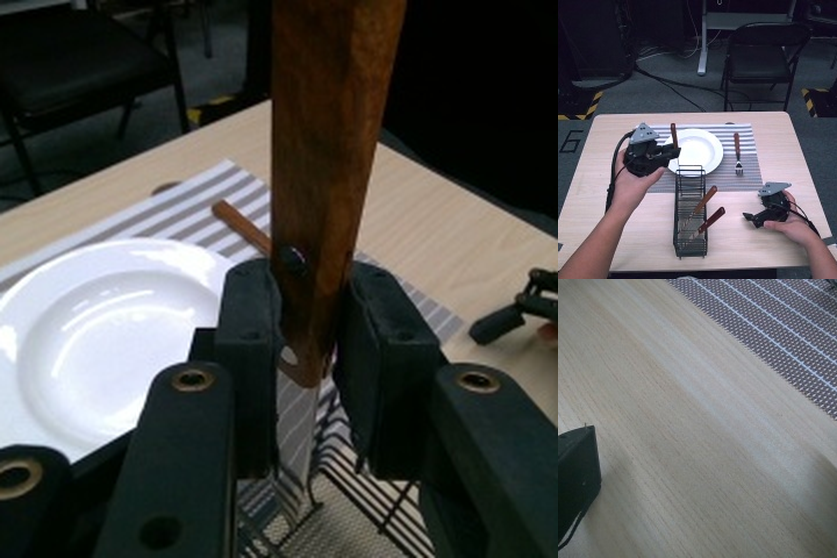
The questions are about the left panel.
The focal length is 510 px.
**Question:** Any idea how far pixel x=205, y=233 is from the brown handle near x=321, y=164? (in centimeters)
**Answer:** About 40.2 centimeters.

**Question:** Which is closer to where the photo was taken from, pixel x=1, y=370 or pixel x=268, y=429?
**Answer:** Pixel x=268, y=429 is nearer.

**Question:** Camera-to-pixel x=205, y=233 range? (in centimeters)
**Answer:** Roughly 47.0 centimeters.

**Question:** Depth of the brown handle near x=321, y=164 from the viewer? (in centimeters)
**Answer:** Roughly 7.6 centimeters from the viewpoint.

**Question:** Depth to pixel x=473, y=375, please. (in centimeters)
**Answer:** About 7.3 centimeters from the camera.

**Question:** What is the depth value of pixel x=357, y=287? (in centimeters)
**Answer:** About 9.4 centimeters.

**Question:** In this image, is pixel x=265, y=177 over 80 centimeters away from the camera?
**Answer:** no

